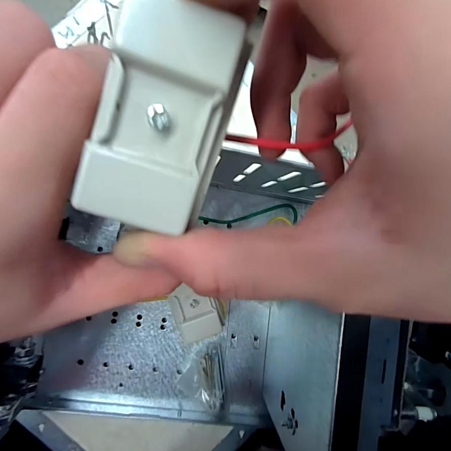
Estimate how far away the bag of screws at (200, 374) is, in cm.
32.6
